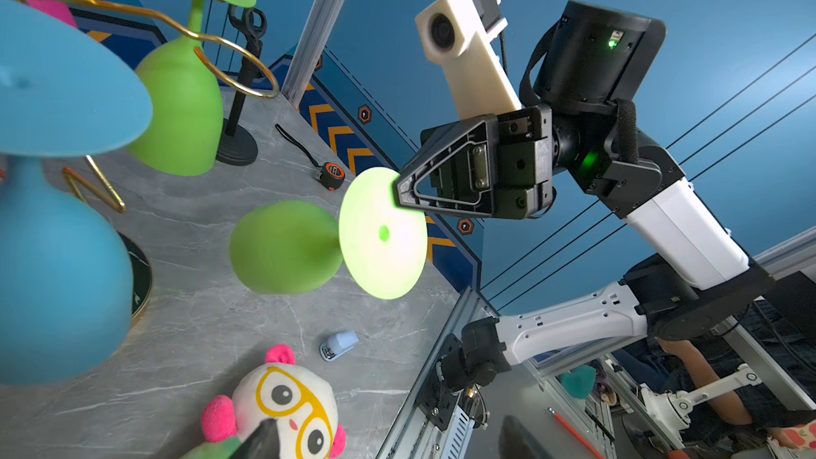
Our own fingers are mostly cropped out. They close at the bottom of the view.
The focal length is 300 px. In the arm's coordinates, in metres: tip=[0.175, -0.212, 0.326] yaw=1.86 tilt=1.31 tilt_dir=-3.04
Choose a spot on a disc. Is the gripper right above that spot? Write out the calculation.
Disc: pixel (382, 231)
Spot straight below the gripper: below the image
Gap right in the image: about 0.006 m
Gap up in the image: about 0.113 m
Image right, in the arm's axes = (cos(yaw), sin(yaw)) = (cos(1.86), sin(1.86)) = (-0.285, 0.958)
Image up, in the arm's axes = (-sin(yaw), cos(yaw)) = (-0.958, -0.285)
Move = gap right * image right + gap up * image up = 0.006 * (-0.285, 0.958) + 0.113 * (-0.958, -0.285) = (-0.110, -0.026) m
Goal = tip + move = (0.175, -0.212) + (-0.110, -0.026) = (0.065, -0.238) m
Distance to move = sqrt((-0.110)^2 + (-0.026)^2) = 0.113 m
Lined up (within 0.02 m)? 0.113 >= 0.02, so no
